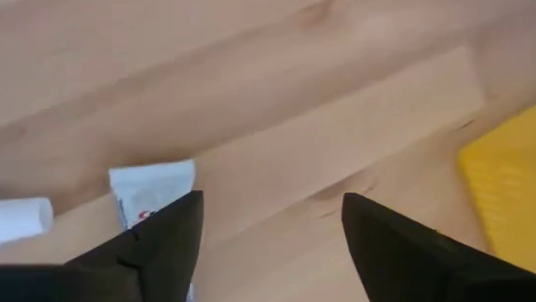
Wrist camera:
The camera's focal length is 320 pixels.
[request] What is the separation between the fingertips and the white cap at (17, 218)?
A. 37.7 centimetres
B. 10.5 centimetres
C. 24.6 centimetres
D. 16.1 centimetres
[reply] B. 10.5 centimetres
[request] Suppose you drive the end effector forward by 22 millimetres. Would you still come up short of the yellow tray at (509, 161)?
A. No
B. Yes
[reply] B. Yes
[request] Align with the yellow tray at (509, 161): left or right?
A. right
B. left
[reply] A. right
